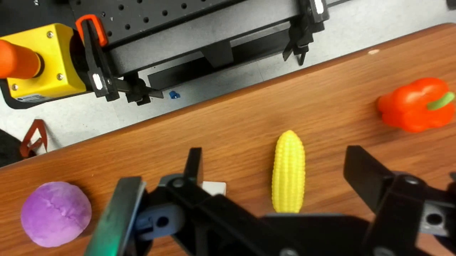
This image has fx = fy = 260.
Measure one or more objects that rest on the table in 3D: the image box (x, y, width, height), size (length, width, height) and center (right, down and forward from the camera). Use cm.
- red bell pepper: [377, 78, 78, 54], [4.2, 3.9, 7.4], [16.7, -2.2, 24.3] cm

